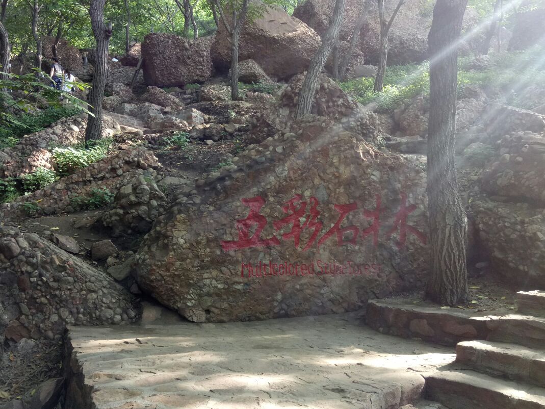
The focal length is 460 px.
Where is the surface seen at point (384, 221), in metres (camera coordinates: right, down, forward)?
(1.19, 0.18, 4.91)

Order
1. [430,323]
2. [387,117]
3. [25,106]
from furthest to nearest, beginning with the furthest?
[387,117]
[25,106]
[430,323]

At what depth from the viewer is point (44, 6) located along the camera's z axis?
1480 centimetres

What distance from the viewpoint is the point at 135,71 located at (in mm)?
16817

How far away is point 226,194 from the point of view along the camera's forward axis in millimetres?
4633

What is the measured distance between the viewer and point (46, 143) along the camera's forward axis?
8.11 meters

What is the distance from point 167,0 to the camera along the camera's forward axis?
25.9 meters

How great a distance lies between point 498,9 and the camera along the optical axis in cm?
1619

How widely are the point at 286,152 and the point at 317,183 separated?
0.46 metres

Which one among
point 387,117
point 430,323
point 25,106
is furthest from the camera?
point 387,117

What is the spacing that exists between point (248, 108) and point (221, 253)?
7.34 m

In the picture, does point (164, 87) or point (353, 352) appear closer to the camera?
point (353, 352)

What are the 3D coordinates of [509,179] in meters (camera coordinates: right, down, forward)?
(2.54, -0.27, 4.98)

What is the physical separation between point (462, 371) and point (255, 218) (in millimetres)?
2287

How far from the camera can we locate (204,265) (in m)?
4.34

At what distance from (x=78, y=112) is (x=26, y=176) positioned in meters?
3.28

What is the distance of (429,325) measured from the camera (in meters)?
3.93

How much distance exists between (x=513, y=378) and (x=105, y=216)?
15.3ft

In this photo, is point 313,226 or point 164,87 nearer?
point 313,226

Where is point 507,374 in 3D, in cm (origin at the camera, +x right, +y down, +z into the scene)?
(147, 106, 294)

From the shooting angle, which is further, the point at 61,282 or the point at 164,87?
the point at 164,87

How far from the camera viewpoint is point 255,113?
10.5 m

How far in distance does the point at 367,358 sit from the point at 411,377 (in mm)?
522
